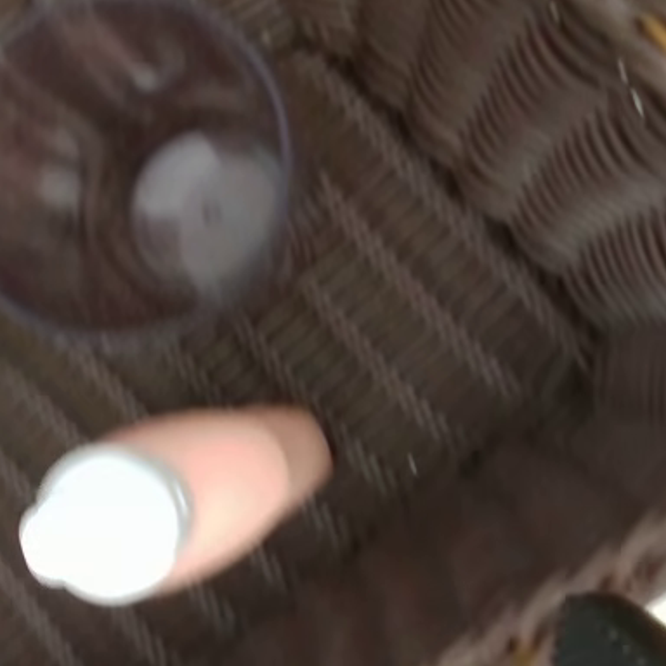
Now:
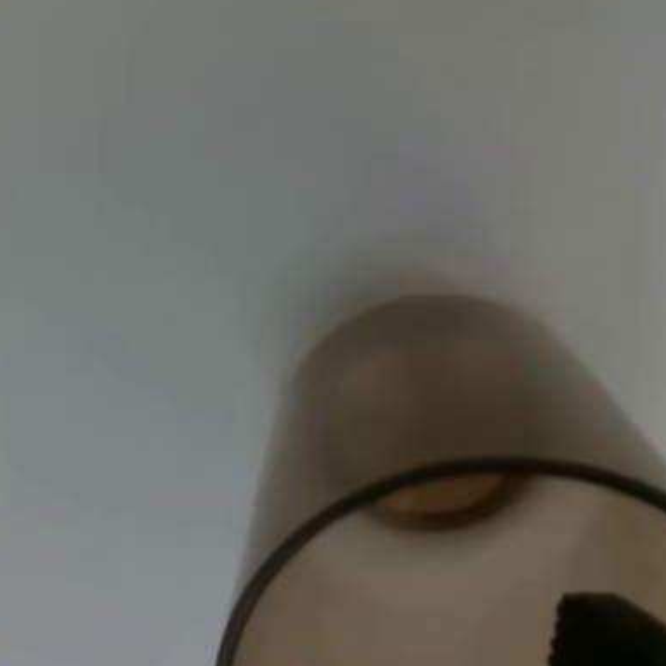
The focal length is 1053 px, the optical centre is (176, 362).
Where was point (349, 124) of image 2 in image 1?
out of view
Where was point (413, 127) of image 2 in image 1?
out of view
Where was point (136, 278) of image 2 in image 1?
out of view
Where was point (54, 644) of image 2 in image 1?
out of view
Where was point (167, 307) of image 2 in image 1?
out of view
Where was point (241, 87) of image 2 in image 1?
out of view
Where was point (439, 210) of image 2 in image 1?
out of view
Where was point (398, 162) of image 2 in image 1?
out of view
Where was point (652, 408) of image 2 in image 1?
out of view
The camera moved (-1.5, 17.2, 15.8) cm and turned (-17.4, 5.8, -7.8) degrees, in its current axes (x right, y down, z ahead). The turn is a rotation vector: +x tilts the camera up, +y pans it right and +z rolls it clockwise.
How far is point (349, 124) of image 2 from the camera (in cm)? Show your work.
In image 1: out of view, so can't triangulate
Estimated depth: about 20.7 cm
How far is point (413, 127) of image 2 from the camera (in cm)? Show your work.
In image 1: out of view, so can't triangulate
Estimated depth: about 20.5 cm
